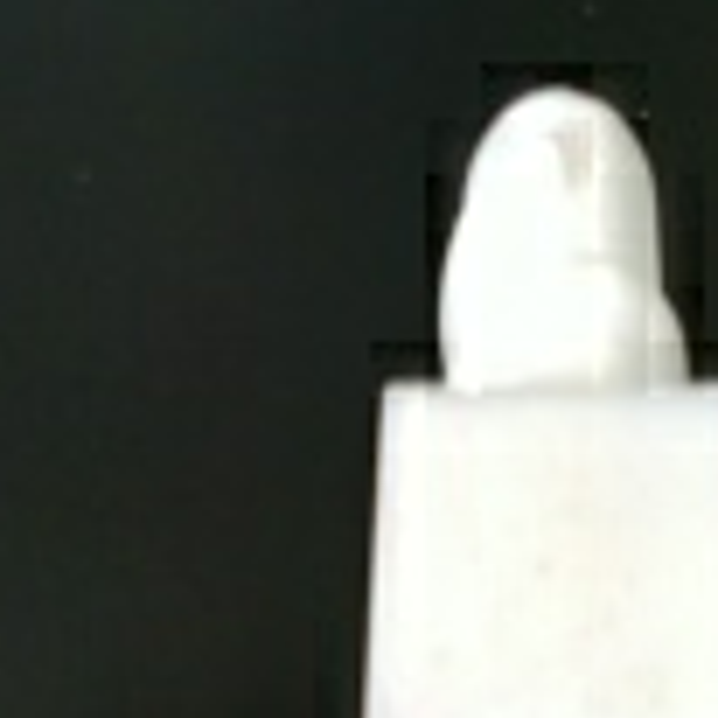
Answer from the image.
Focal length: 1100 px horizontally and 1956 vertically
Prompt: Please tell me the depth of the spot at pixel (484,38) as seen from the camera. Give it in cm. Roughly is fine. Number only.
Response: 15

Prompt: The spot at pixel (324,540) is how far from the camera? Give it in cm. Roughly is fine. Number only.
Response: 12

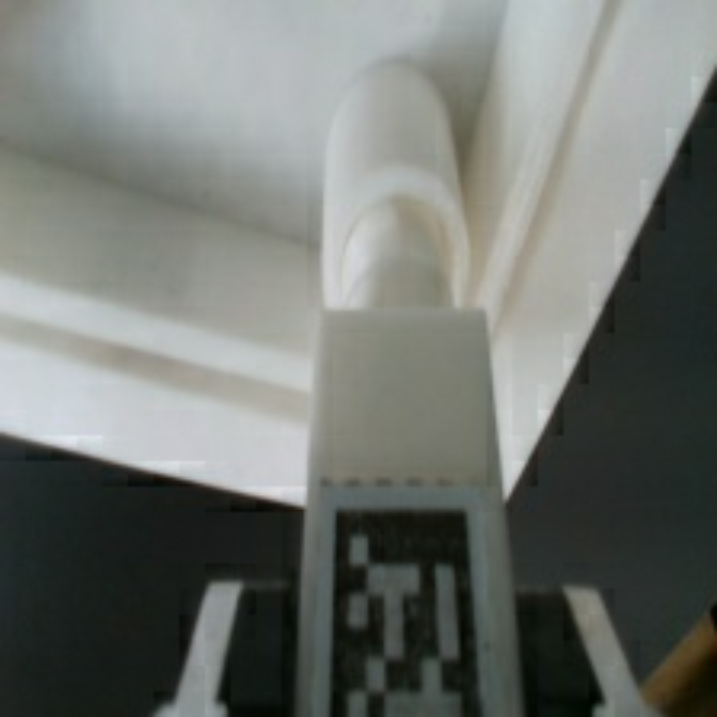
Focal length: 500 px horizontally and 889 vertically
Prompt: Please tell me the depth of the spot at pixel (187,539) as seen from the camera. Give it in cm. Roughly is fine. Number only.
Response: 20

Prompt: The spot at pixel (417,228) is how far from the camera? Give it in cm. Roughly is fine. Number only.
Response: 9

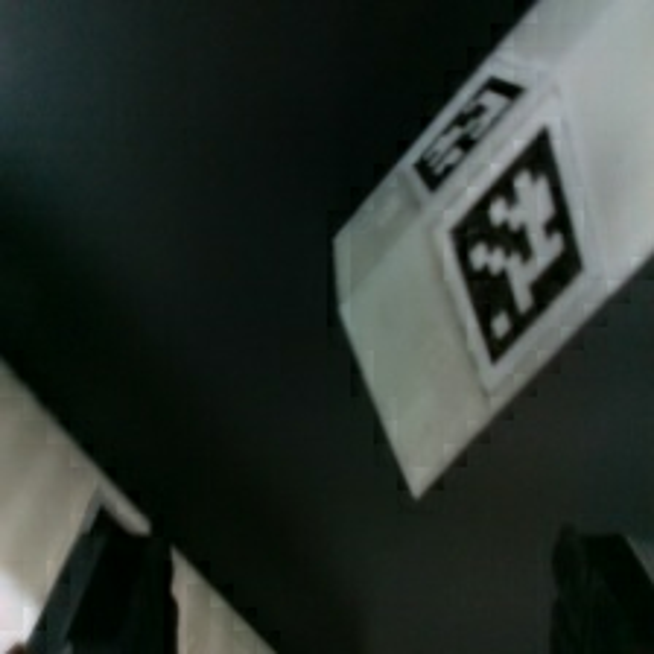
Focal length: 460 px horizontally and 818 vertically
Prompt: Please tell me the depth of the spot at pixel (205,421) as seen from the camera. Give it in cm. Roughly is fine. Number only.
Response: 13

Prompt: The spot at pixel (176,267) is how far from the camera? Give it in cm. Roughly is fine. Number only.
Response: 12

